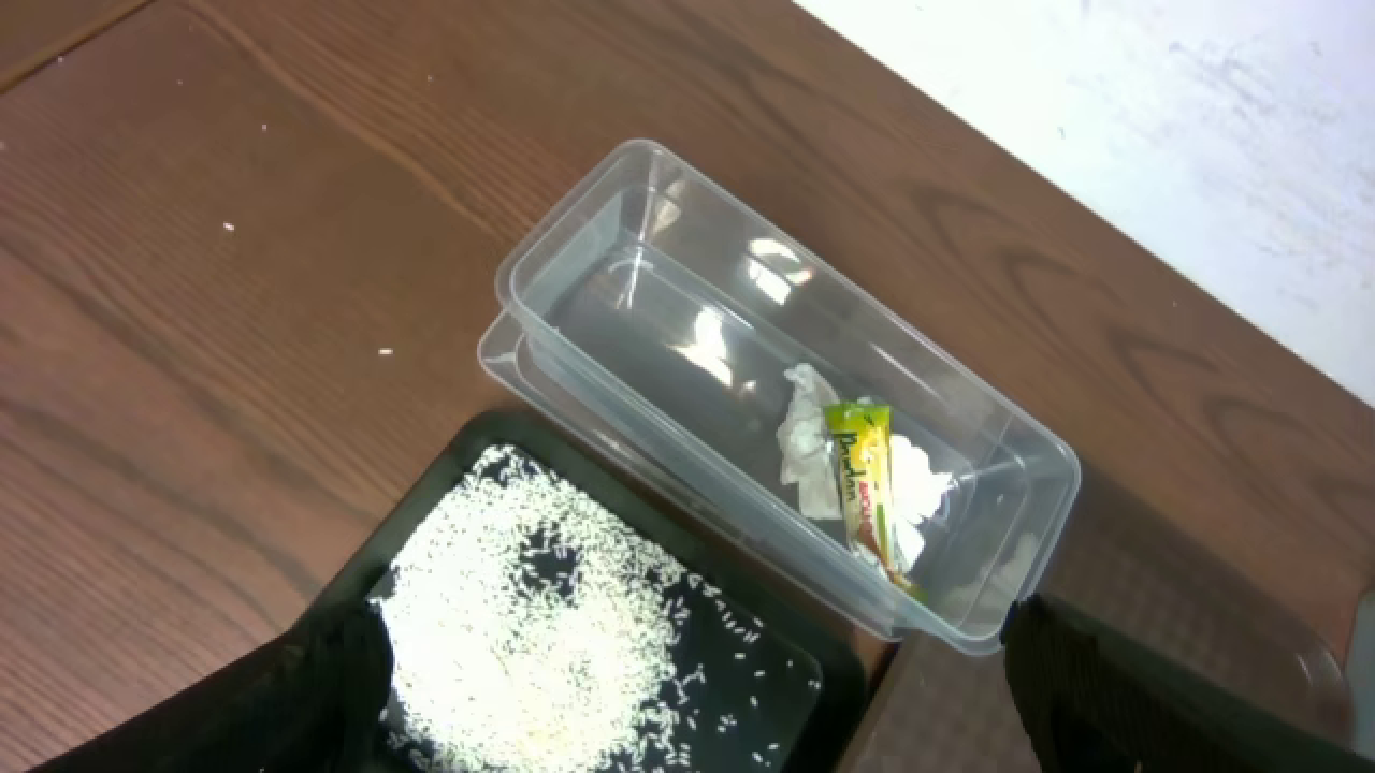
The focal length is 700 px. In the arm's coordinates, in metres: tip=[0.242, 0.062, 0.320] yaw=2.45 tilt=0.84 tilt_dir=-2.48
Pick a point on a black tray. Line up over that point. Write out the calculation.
Black tray: at (808, 718)
Going straight down, the gripper lands at: (553, 646)
Offset right in the image ≈ 0.151 m
Offset up in the image ≈ -0.038 m
Image right, in the arm's axes = (cos(yaw), sin(yaw)) = (cos(2.45), sin(2.45)) = (-0.770, 0.638)
Image up, in the arm's axes = (-sin(yaw), cos(yaw)) = (-0.638, -0.770)
Move = offset right · image right + offset up · image up = 0.151 · (-0.770, 0.638) + (-0.038) · (-0.638, -0.770) = (-0.092, 0.126) m
New position = tip + move = (0.242, 0.062) + (-0.092, 0.126) = (0.150, 0.188) m
Distance to move = √((-0.092)² + 0.126²) = 0.156 m
Already lined up (within 0.02 m)? 0.156 ≥ 0.02, so no
